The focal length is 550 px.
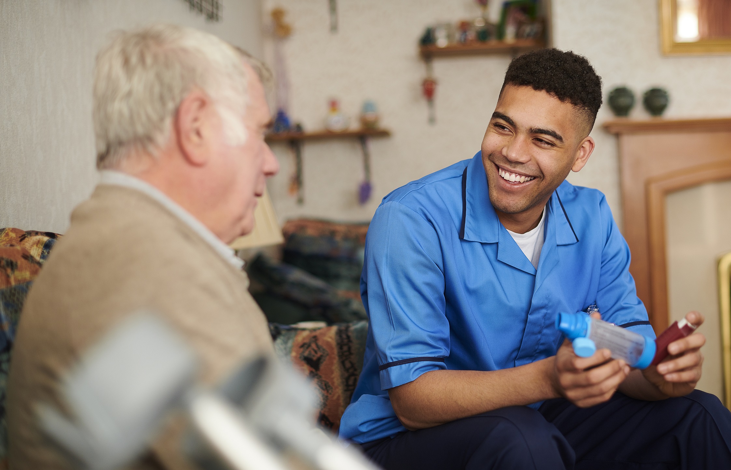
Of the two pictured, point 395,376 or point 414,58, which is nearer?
point 395,376

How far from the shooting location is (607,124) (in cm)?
285

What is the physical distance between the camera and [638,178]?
289 centimetres

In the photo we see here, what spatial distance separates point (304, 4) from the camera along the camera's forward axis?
357cm

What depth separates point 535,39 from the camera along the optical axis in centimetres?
323

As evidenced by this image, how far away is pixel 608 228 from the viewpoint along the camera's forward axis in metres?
1.42

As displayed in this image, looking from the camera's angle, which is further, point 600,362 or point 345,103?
point 345,103

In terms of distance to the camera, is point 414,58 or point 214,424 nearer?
point 214,424

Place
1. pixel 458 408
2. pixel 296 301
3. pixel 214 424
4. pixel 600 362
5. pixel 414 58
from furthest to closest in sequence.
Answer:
pixel 414 58 → pixel 296 301 → pixel 458 408 → pixel 600 362 → pixel 214 424

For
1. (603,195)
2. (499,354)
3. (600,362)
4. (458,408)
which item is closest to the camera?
(600,362)

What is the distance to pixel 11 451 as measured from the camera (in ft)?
2.05

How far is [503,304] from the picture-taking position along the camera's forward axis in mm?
1203

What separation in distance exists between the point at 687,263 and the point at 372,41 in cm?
226

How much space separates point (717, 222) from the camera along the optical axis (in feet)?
9.68

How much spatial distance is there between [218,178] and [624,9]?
2894mm

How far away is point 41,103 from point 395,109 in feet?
7.98

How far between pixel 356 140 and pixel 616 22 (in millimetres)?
1618

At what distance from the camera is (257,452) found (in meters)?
0.37

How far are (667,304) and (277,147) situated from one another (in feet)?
8.08

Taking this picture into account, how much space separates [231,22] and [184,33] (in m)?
2.49

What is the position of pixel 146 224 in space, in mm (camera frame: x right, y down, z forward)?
(-235, -11, 590)

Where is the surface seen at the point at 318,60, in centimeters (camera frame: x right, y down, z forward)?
(-30, -113, 357)

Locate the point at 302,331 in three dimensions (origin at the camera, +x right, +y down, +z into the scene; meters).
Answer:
(-0.17, 0.26, 1.46)
